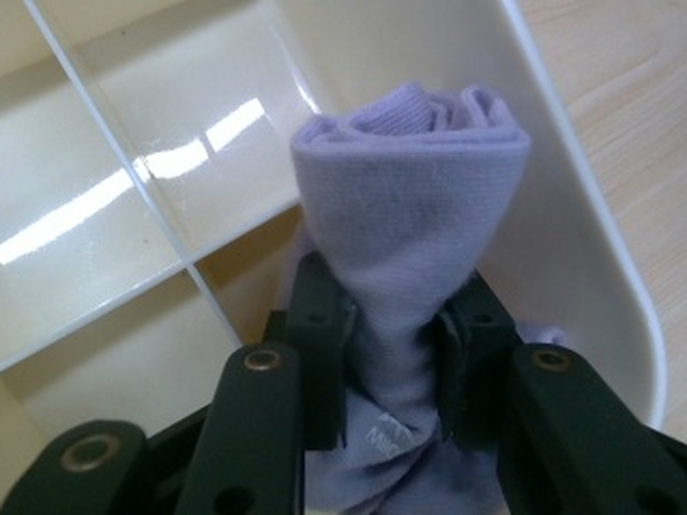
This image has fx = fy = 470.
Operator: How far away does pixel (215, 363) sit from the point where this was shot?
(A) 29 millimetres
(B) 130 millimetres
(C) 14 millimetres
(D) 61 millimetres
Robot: B
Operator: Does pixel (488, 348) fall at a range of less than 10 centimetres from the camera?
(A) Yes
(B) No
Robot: A
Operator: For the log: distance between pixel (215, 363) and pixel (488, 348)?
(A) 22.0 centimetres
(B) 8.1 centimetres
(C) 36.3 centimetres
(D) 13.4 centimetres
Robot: B
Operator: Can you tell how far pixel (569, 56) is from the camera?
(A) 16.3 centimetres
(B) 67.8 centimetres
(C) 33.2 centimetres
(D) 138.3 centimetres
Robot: A
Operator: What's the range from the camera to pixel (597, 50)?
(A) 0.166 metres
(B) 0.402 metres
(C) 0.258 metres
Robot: A
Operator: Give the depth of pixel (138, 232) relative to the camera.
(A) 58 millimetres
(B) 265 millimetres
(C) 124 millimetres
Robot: C
